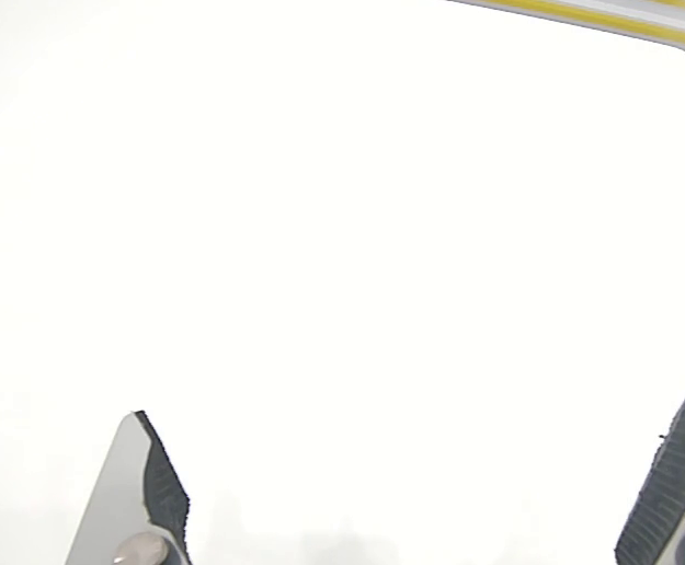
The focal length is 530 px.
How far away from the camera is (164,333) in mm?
254

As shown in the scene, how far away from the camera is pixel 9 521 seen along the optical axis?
0.660ft

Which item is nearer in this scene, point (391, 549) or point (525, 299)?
point (391, 549)

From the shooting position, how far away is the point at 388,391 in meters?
0.231

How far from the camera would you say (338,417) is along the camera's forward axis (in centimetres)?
22.4

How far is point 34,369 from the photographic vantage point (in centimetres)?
24.3

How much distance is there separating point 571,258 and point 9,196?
0.298 metres

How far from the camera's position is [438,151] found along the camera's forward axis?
33.9cm

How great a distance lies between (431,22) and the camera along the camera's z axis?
44.0cm

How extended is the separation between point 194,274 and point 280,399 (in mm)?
82

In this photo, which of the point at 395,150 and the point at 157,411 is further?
the point at 395,150

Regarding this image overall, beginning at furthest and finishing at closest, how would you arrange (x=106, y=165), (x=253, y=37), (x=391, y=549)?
(x=253, y=37), (x=106, y=165), (x=391, y=549)

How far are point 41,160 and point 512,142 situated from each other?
0.275 m

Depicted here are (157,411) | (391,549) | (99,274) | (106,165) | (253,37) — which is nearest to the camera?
(391,549)

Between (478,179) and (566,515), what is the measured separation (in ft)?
0.664

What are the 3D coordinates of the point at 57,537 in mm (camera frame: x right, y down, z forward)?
(-98, 88, 197)

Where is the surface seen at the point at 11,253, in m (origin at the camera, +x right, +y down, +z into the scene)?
(-0.155, -0.014, 0.287)

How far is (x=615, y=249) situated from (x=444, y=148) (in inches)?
4.86

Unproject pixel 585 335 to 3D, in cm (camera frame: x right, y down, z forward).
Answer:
(11.9, 2.4, 24.7)

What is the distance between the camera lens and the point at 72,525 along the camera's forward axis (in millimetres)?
200

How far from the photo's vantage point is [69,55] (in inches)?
15.79

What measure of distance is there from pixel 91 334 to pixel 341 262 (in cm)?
11.6

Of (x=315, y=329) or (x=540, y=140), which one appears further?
(x=540, y=140)
